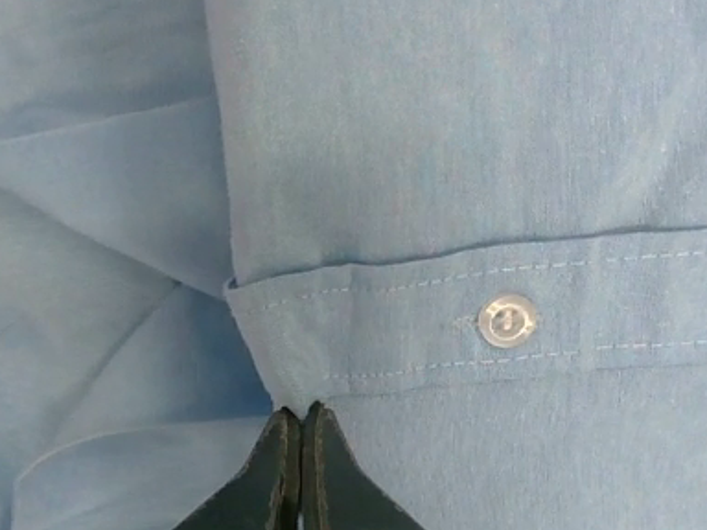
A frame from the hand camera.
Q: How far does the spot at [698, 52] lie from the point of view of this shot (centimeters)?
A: 15.7 centimeters.
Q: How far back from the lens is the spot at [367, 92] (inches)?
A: 6.2 inches.
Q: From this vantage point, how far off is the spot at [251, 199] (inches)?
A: 6.4 inches.
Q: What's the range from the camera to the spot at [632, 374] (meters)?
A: 0.167 meters.
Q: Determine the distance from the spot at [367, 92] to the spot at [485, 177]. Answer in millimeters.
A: 31 millimeters.
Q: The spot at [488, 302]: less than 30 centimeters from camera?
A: Yes.
